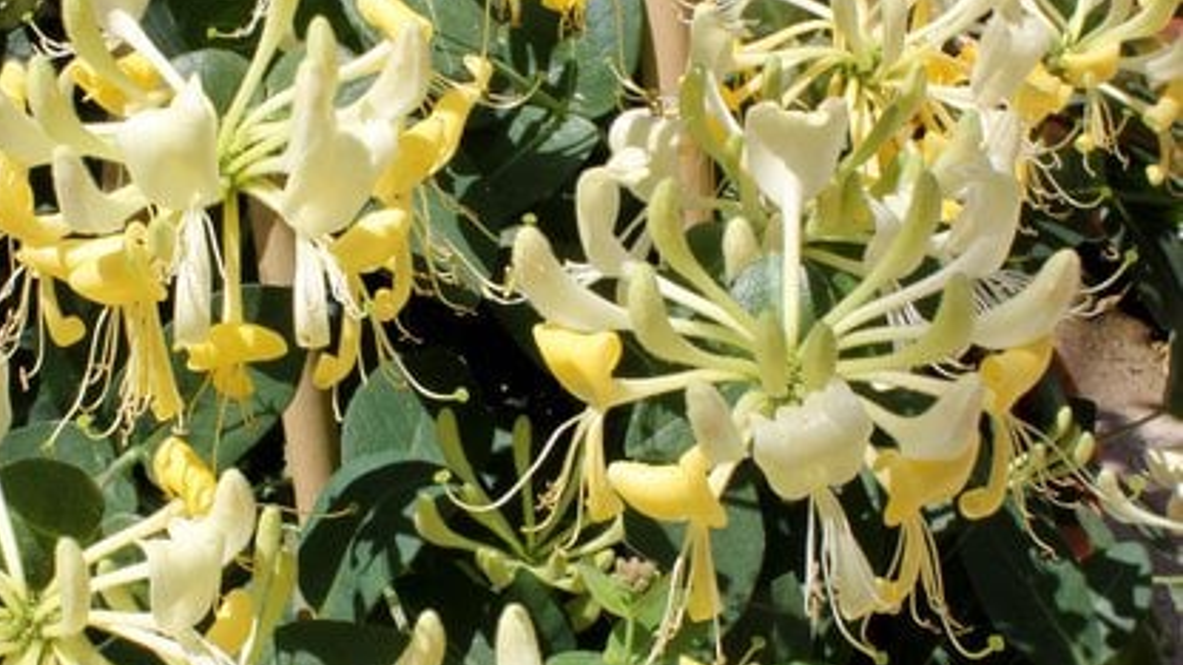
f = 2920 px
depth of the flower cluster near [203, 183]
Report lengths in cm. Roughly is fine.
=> Roughly 43 centimetres
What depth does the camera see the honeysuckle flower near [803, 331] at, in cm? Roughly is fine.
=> Roughly 43 centimetres
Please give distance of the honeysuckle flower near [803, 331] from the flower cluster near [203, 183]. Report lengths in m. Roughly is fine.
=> Roughly 0.09 metres
